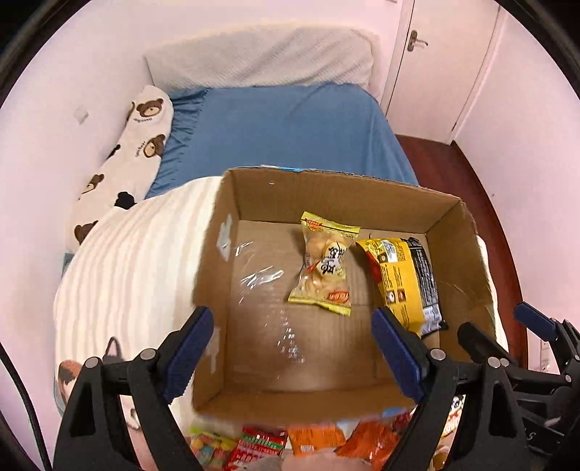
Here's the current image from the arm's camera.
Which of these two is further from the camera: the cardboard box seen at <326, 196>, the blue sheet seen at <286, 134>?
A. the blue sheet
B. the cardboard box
A.
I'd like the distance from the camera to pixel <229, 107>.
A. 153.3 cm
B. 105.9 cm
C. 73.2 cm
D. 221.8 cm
B.
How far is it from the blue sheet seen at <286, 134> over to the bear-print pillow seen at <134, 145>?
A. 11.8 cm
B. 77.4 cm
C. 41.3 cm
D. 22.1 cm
B.
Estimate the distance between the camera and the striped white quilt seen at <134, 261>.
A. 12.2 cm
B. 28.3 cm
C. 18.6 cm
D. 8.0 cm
B.
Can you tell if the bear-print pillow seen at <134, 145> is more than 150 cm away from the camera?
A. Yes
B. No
B.
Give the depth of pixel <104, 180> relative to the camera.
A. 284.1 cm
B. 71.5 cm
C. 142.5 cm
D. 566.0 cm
B.
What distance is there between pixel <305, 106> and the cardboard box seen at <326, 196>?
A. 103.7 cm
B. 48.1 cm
A.
